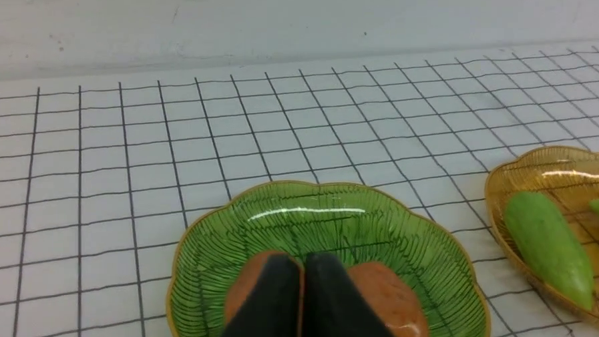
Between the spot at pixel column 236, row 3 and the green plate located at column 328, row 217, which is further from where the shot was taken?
The spot at pixel column 236, row 3, I'd say.
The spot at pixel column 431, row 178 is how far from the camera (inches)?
Looks like 25 in.
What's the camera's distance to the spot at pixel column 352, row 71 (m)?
Roughly 0.81 m from the viewpoint.
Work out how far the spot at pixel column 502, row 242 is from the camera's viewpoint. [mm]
522 mm from the camera.
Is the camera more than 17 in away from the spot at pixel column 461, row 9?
yep
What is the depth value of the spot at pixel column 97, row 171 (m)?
Depth: 0.62 m.
